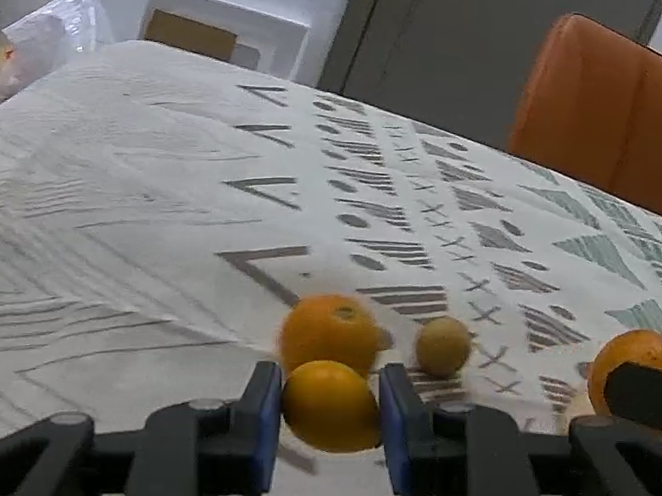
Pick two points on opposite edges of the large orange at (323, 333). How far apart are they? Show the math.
True size ≈ 3.8 cm
Edges: (280, 332), (381, 336)
Apparent size = sqrt((381 - 280)^2 + (336 - 332)^2) = 101 px
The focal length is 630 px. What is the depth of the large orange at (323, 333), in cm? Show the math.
Distance from the camera = focal length * true size / apparent size = 630 * 3.8 / 101 = 23.7 cm
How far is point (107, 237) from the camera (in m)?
0.264
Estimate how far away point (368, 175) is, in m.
0.426
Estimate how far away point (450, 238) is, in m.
0.379
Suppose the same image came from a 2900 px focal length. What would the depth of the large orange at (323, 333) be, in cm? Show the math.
Distance from the camera = focal length * true size / apparent size = 2900 * 3.8 / 101 = 109.1 cm
